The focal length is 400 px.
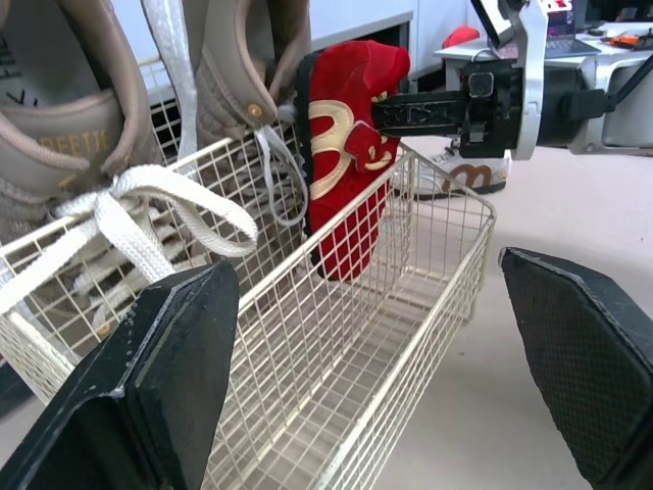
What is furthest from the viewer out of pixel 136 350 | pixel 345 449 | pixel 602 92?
pixel 602 92

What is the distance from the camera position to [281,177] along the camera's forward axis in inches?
10.93

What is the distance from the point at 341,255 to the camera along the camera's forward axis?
1.022 feet

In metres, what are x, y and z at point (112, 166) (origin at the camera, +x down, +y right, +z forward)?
(-0.034, -0.100, 0.182)

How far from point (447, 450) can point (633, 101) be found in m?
0.234

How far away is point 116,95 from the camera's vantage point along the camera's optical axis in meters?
0.185

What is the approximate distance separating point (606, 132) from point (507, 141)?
2.23 inches

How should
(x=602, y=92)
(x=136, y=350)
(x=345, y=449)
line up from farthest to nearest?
(x=602, y=92) > (x=345, y=449) > (x=136, y=350)

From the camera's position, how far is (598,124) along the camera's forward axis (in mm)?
231

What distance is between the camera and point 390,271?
402mm

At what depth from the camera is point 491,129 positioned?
24.2 cm

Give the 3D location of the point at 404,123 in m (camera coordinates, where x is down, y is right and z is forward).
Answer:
(-0.076, 0.048, 0.259)

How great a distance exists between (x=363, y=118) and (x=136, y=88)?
134 millimetres

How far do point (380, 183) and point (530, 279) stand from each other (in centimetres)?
19.5

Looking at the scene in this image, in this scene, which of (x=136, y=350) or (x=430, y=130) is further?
(x=430, y=130)

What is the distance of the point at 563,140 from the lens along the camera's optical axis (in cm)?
24.6

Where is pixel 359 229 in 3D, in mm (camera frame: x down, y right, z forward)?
(-8, 23, 304)

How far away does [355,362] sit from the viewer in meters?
0.317

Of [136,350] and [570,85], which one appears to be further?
[570,85]

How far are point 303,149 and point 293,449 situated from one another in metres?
0.199

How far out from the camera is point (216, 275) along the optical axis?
8.5cm

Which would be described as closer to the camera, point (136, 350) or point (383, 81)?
point (136, 350)

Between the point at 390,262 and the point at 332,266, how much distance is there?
0.325 feet
